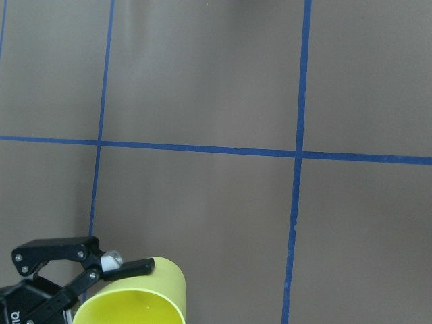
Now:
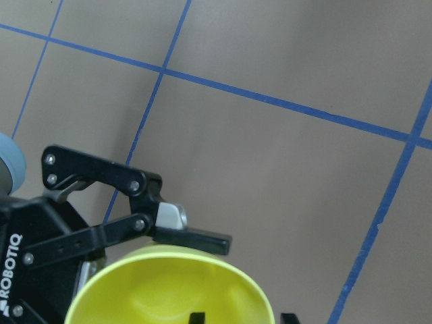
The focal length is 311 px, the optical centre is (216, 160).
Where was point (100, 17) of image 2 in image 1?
[33, 108]
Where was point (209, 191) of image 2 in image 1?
[164, 236]
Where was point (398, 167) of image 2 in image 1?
[295, 178]
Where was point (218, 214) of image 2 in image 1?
[176, 254]
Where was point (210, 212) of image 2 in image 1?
[169, 254]
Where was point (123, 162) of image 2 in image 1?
[85, 232]
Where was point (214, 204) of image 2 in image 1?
[171, 246]
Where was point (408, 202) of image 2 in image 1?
[309, 203]
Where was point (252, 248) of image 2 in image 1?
[210, 274]
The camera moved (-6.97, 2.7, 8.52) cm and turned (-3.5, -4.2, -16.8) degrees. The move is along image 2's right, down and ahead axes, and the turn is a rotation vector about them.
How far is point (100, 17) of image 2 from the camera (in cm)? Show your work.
Same point in image 1: (33, 108)
Lens distortion: small
Without the rotation = (33, 108) rotated by (3.5, 4.2, 16.8) degrees = (84, 44)
Disparity in y = 44 − 17 = 27 px
Pixels from centre = 44 − 160 = -116 px
Depth = (focal length × move down − pixels from centre × move ahead) ÷ disparity = (311 × 2.7 − (-116) × 8.52) ÷ 27 = (839.7 − (-988.32)) ÷ 27 = 1828.02 ÷ 27 = 67.7 cm
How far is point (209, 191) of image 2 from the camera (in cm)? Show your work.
Same point in image 1: (164, 236)
Lens distortion: small
Without the rotation = (164, 236) rotated by (3.5, 4.2, 16.8) degrees = (171, 201)
Disparity in x = 171 − 209 = -38 px
Pixels from centre = 171 − 216 = -45 px
Depth = (focal length × move right − pixels from centre × move ahead) ÷ disparity = (311 × (-6.97) − (-45) × 8.52) ÷ (-38) = (-2167.67 − (-383.4)) ÷ (-38) = -1784.27 ÷ (-38) = 47.0 cm
